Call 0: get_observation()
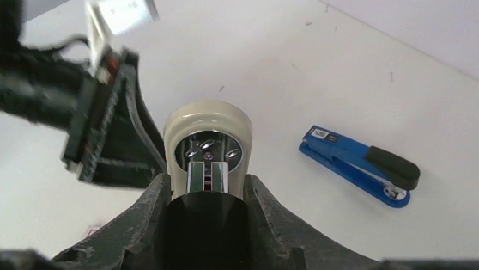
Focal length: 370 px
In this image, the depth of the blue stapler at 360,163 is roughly 45.6 cm.
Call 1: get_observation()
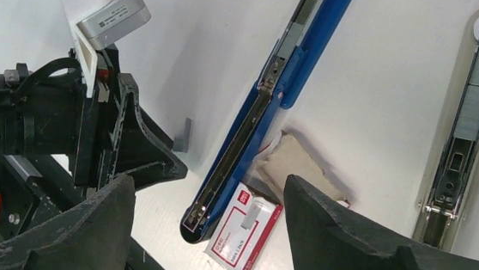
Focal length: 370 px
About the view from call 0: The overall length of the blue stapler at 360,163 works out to 14.4 cm.
